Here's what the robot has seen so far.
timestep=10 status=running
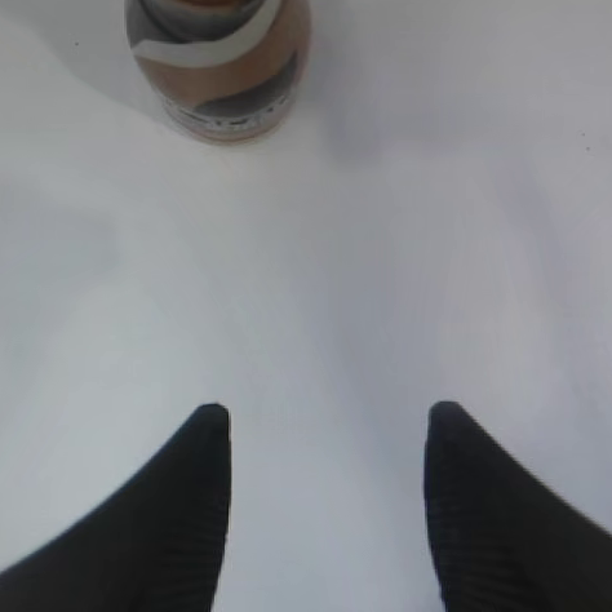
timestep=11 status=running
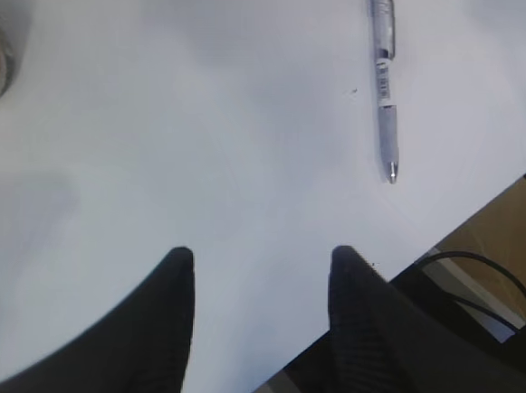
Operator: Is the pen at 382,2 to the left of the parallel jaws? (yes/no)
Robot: No
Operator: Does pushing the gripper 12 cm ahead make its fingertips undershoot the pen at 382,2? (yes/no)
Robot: Yes
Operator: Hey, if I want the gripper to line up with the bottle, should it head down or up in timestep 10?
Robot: up
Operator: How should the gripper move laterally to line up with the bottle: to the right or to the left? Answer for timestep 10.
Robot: left
